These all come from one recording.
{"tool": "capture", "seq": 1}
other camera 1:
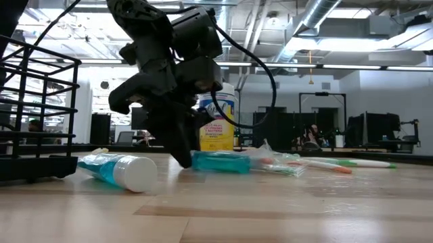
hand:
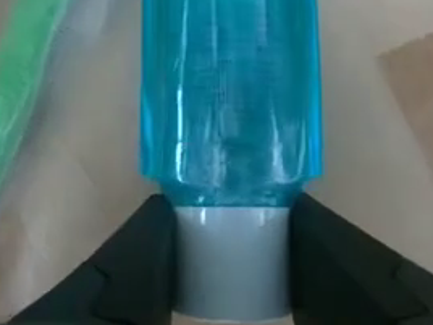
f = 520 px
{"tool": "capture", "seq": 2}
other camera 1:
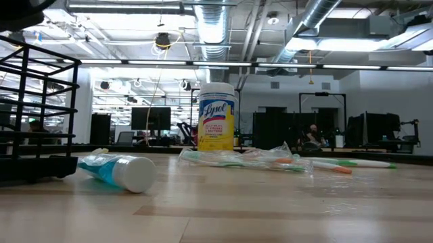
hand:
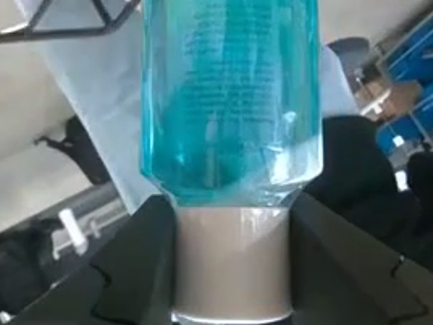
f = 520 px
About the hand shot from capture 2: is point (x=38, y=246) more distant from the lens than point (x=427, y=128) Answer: No
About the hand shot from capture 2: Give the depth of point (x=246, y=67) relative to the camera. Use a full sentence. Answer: The distance from the camera to point (x=246, y=67) comes out to 9.0cm.
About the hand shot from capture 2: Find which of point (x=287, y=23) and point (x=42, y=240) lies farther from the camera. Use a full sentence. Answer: Between point (x=287, y=23) and point (x=42, y=240), the greater distance from the camera belongs to point (x=42, y=240).
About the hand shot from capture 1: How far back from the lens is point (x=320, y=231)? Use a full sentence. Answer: From where the picture was taken, point (x=320, y=231) is about 8.7cm away.
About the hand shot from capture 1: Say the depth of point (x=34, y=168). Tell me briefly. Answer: In camera coordinates, point (x=34, y=168) has a depth of 10.5cm.
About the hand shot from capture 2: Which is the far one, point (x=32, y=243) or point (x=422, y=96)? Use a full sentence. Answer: Given point (x=32, y=243) and point (x=422, y=96), the farther one from the lens is point (x=422, y=96).
